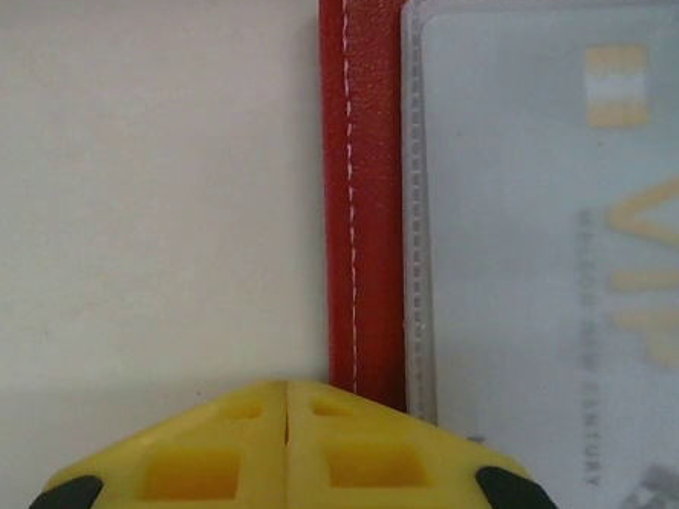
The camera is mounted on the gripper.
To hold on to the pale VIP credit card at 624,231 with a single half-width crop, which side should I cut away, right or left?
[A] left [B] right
A
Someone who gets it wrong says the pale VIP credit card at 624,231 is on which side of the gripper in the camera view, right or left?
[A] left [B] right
A
